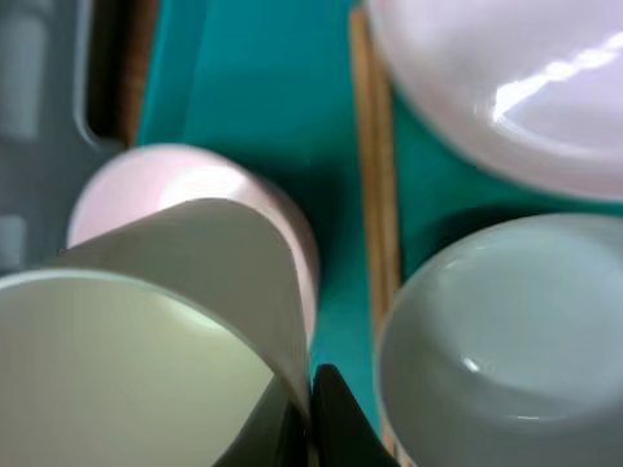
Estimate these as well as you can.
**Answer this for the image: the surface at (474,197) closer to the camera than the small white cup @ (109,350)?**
no

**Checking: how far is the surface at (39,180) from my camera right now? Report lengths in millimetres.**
189 millimetres

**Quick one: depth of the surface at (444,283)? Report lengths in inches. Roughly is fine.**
7 inches

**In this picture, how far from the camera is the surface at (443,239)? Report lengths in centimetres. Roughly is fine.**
19 centimetres

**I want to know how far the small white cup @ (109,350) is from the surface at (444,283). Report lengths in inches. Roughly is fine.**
5 inches

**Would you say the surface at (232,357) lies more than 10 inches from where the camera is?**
no

